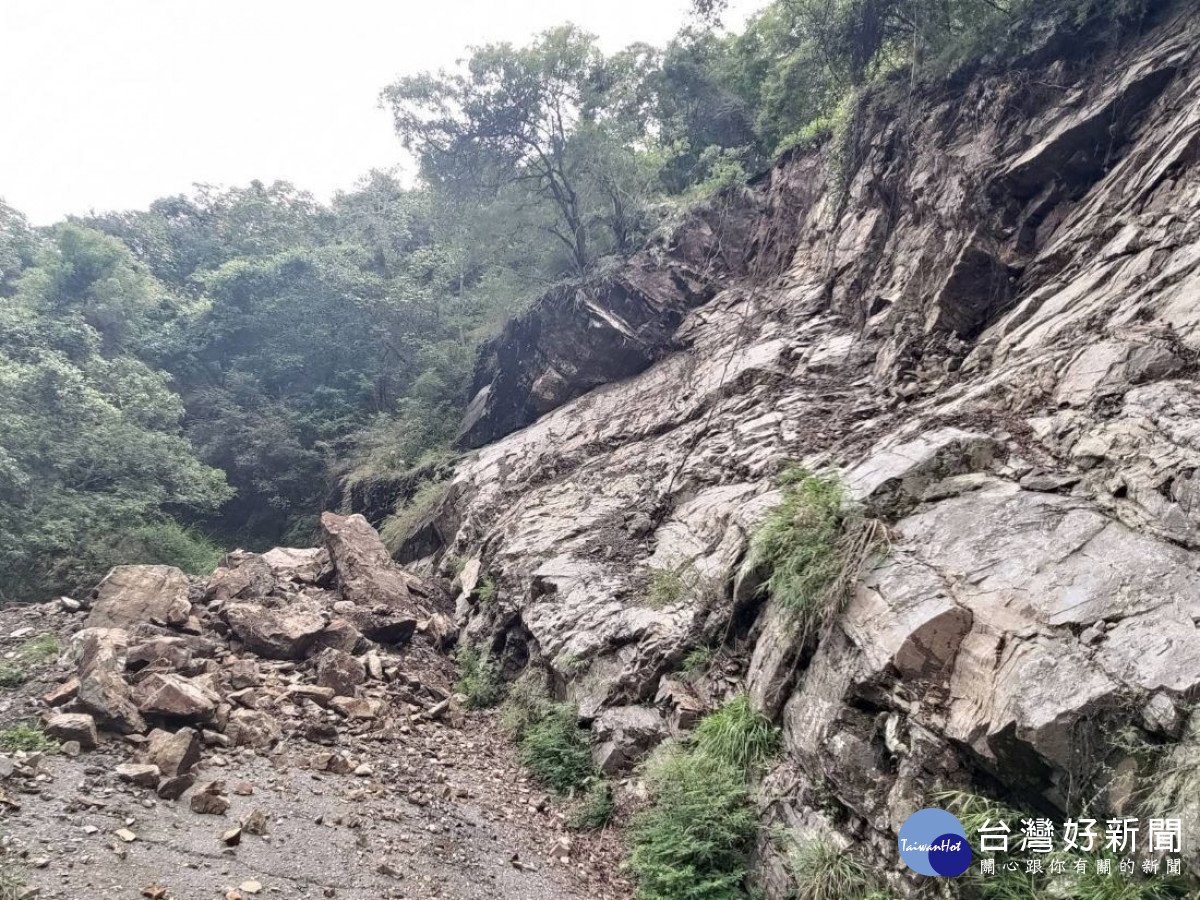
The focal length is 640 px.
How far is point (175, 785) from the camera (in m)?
4.555
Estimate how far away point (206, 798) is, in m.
4.480
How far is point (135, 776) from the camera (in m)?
4.598
